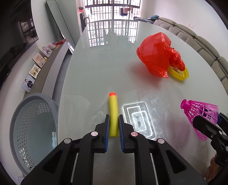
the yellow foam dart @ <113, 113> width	1.2 cm
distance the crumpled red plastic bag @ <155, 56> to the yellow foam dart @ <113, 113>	12.7 cm
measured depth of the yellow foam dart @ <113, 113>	12.4 cm
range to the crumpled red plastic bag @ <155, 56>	14.0 cm
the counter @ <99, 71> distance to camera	19.0 cm
